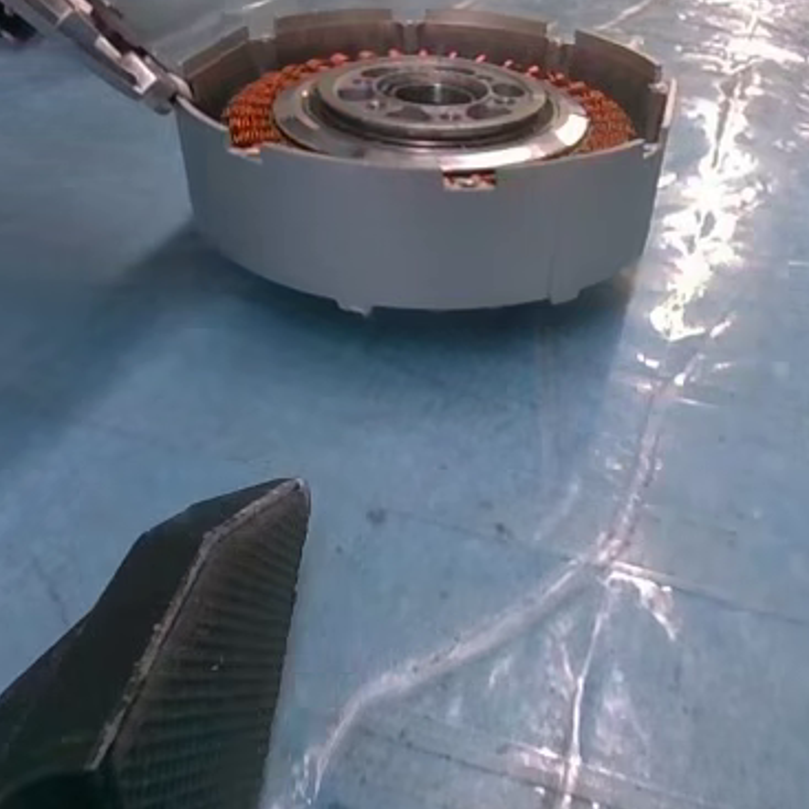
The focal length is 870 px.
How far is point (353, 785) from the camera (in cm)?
8.8
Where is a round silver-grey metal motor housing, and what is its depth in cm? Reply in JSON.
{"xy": [397, 203], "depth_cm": 12.8}
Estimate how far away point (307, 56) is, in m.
0.175
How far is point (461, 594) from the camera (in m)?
0.108
